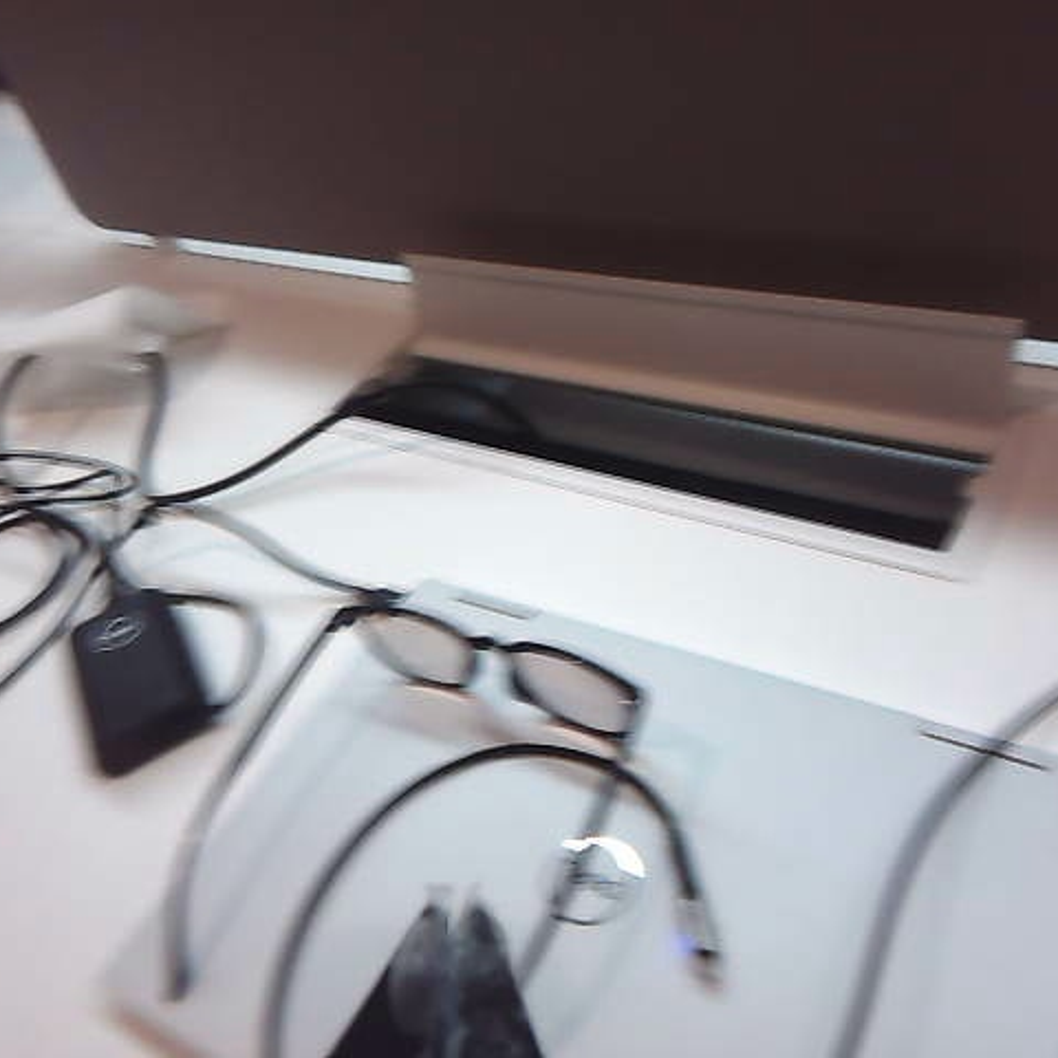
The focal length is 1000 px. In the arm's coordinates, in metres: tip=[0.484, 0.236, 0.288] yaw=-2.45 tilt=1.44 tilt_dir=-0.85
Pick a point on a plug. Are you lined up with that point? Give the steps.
Plug: at (699, 937)
Spot straight below the gripper: below the image
Error right in the image ≈ 0.000 m
Error up in the image ≈ 0.121 m
Image right, in the arm's axes = (cos(yaw), sin(yaw)) = (cos(-2.45), sin(-2.45)) = (-0.770, -0.638)
Image up, in the arm's axes = (-sin(yaw), cos(yaw)) = (0.638, -0.770)
Move = error right × image right + error up × image up = 0.000 × (-0.770, -0.638) + 0.121 × (0.638, -0.770) = (0.077, -0.093) m
Goal = tip + move = (0.484, 0.236) + (0.077, -0.093) = (0.561, 0.143) m
Distance to move = √(0.077² + (-0.093)²) = 0.121 m
Lined up (within 0.02 m)? 0.121 ≥ 0.02, so no
